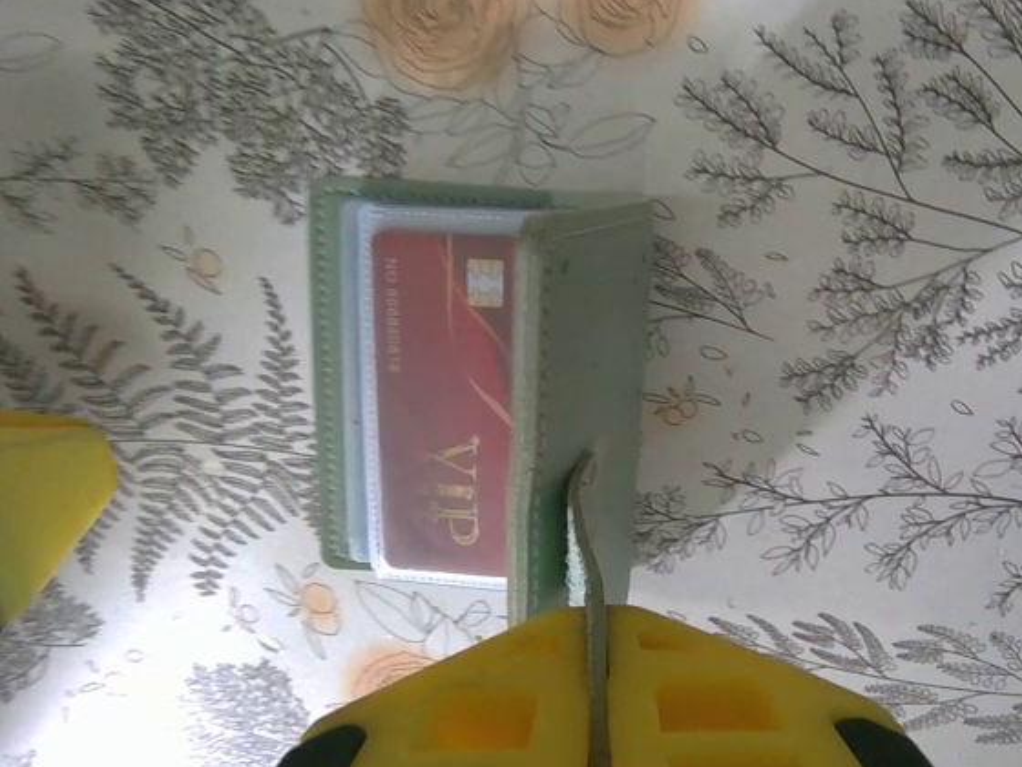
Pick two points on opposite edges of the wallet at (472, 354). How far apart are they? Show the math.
True size ≈ 10.0 cm
Opposite edges: (458, 583), (483, 186)
Size in the image = √((483 - 458)² + (583 - 186)²) = 398 px
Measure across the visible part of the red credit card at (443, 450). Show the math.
True size ≈ 8.4 cm
Opposite edges: (443, 234), (443, 570)
Size in the image = 570 - 234 = 336 px
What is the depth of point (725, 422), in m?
0.180
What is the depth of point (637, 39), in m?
0.160
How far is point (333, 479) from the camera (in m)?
0.198
